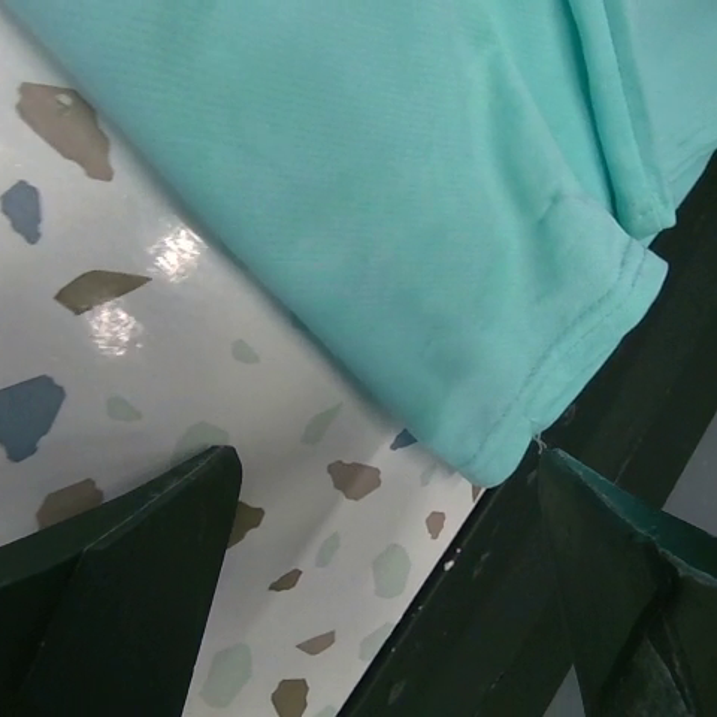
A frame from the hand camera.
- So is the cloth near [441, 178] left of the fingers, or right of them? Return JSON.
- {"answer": "right"}
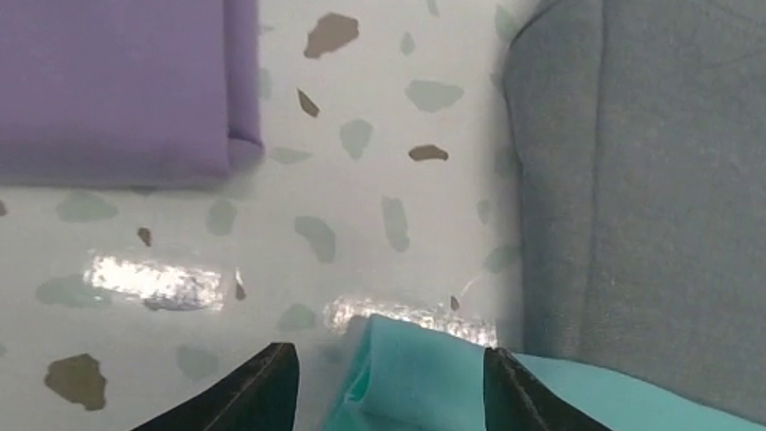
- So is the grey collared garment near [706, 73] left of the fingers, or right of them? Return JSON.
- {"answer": "right"}
